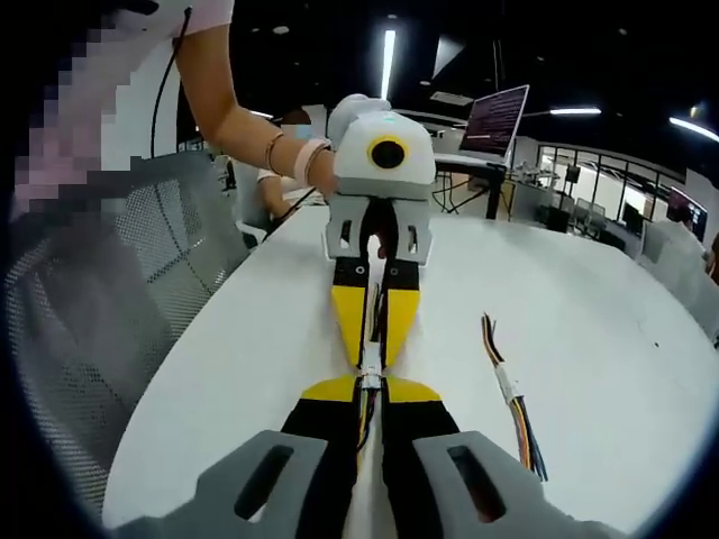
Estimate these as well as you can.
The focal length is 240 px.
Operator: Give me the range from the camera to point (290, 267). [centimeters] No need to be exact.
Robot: 28 cm
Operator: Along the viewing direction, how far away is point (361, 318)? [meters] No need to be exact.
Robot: 0.14 m
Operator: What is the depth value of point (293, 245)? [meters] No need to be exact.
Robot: 0.34 m
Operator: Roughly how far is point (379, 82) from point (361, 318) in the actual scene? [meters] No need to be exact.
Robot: 5.66 m
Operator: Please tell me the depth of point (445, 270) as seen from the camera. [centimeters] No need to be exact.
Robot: 29 cm
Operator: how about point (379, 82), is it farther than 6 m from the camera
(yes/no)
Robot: no
